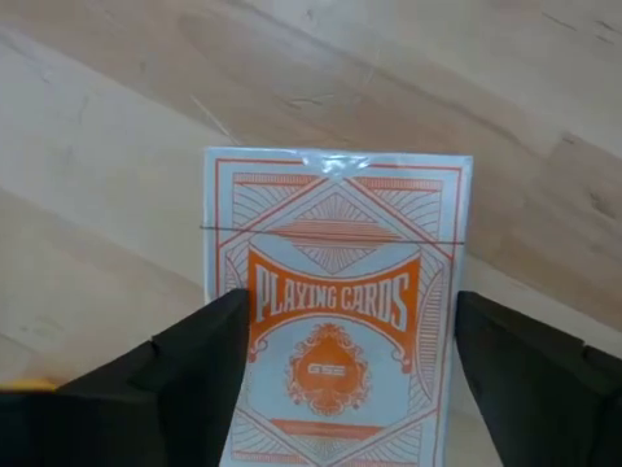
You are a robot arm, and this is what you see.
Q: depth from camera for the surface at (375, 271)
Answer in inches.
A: 4 inches.
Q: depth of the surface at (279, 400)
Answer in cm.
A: 12 centimetres.
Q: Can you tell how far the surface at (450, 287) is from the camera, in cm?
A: 11 centimetres.
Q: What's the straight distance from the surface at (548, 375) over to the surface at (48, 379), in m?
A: 0.14 metres.
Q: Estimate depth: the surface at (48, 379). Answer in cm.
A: 14 centimetres.
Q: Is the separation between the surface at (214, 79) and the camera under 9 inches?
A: Yes.
